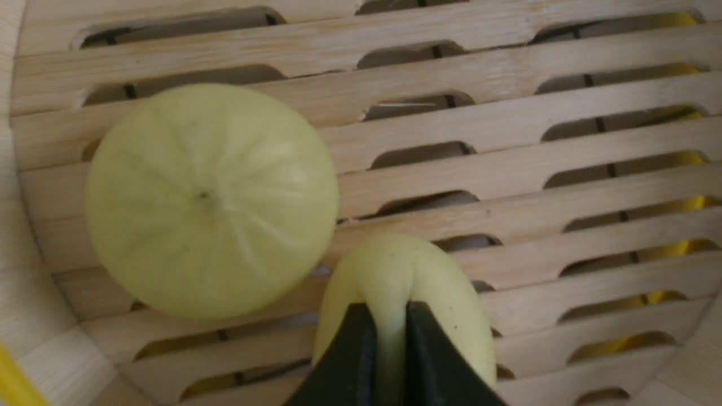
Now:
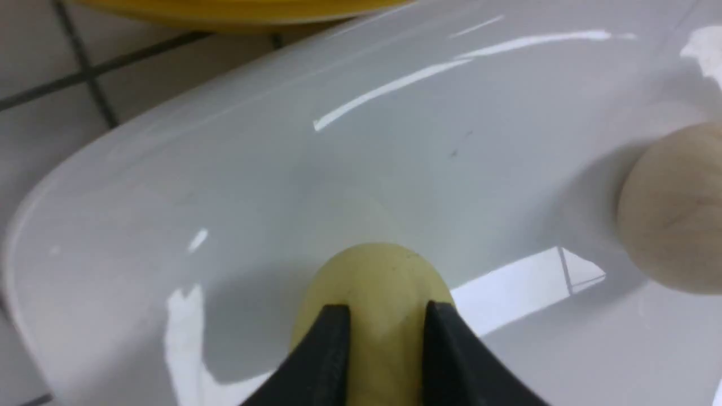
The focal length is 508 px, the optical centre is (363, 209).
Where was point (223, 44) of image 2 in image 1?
out of view
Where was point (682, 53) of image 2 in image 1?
out of view
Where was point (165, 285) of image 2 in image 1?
out of view
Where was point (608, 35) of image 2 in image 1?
out of view
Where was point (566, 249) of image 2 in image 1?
out of view
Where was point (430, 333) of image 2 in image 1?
on the gripper
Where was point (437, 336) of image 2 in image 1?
on the gripper
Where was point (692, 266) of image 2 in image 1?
out of view
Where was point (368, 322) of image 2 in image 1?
moved
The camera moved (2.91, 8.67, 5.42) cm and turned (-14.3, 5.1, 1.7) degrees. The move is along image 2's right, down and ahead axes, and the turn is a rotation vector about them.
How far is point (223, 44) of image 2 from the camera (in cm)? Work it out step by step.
Match in image 1: out of view, so can't triangulate
Depth ≈ 13.7 cm
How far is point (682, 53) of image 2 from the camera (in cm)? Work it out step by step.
Match in image 1: out of view, so can't triangulate
Depth ≈ 16.0 cm
